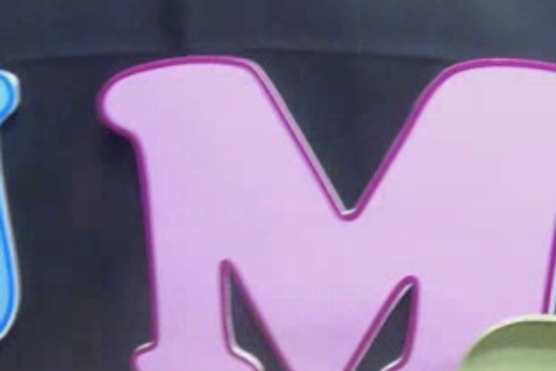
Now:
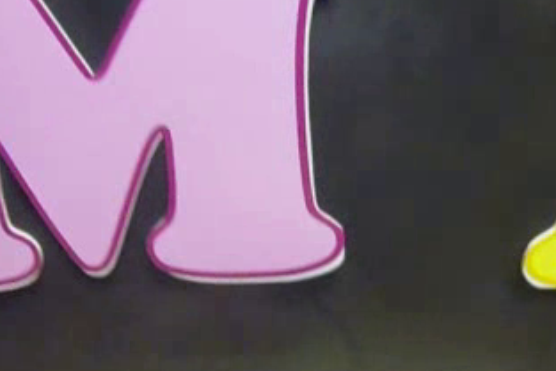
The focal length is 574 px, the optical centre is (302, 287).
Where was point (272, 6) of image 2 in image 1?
[541, 166]
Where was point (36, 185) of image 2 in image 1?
[268, 312]
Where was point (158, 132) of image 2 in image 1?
[407, 282]
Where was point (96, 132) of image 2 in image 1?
[341, 271]
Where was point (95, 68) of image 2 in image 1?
[347, 205]
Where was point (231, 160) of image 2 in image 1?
[476, 313]
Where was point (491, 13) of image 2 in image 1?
out of view
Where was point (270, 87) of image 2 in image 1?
[527, 247]
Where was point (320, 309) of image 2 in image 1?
out of view
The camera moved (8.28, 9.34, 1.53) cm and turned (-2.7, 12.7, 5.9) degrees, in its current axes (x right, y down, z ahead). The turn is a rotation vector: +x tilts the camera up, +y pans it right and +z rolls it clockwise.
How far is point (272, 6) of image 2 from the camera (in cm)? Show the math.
Match in image 1: (541, 166)
Lens distortion: too large to triangulate
Depth by eye ≈ 33.7 cm
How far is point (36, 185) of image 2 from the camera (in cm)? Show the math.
Match in image 1: (268, 312)
Lens distortion: too large to triangulate
Depth by eye ≈ 38.8 cm
